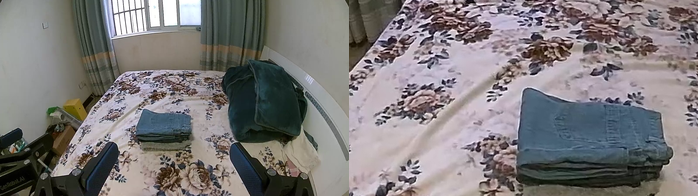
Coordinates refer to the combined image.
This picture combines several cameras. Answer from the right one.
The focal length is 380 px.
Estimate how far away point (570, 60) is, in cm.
121.7
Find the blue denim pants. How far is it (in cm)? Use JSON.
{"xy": [590, 133], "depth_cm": 79.4}
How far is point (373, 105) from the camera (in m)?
1.09
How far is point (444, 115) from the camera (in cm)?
103.9
